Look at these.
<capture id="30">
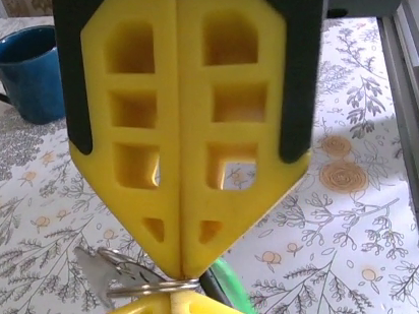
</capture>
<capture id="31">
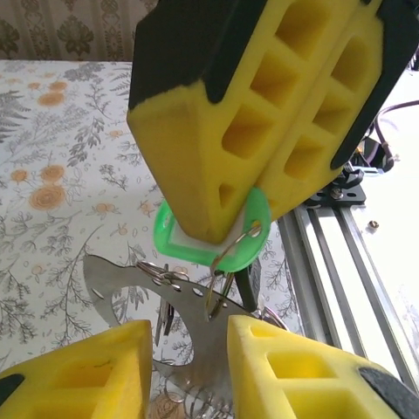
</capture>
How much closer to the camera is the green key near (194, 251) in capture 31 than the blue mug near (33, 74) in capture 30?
33.0 cm
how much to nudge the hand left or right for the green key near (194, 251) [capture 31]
right: 0.1 cm
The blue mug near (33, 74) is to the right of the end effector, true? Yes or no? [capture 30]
no
